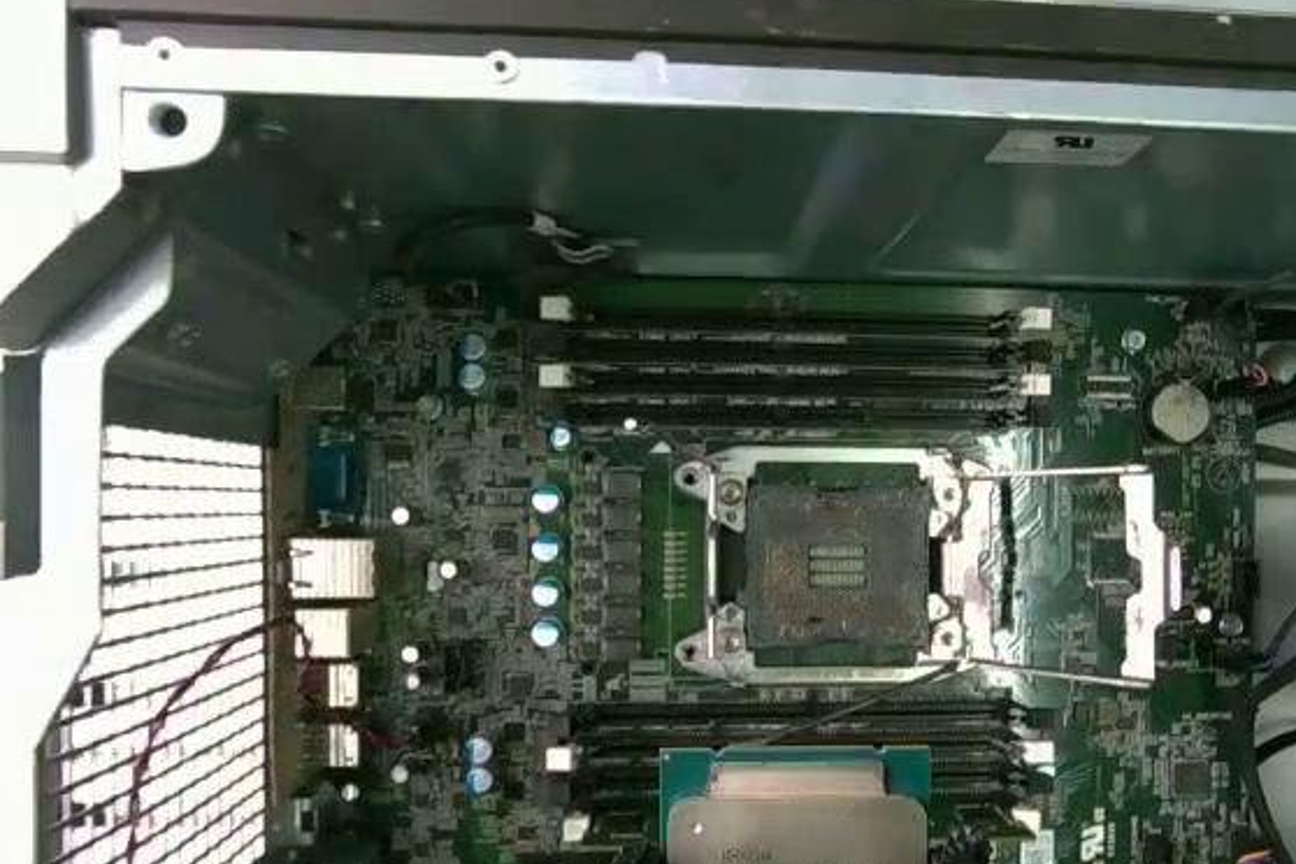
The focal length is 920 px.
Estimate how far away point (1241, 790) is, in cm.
31.0
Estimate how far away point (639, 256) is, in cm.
27.7
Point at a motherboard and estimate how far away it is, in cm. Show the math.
Location: (658, 516)
Edge pixels: (315, 614), (1248, 642)
Apparent size = √((1248 − 315)² + (642 − 614)²) = 933 px
Physical size ≈ 29.6 cm
Distance from the camera = focal length × physical size / apparent size = 920 × 29.6 / 933 = 29.2 cm
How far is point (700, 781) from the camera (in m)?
0.15
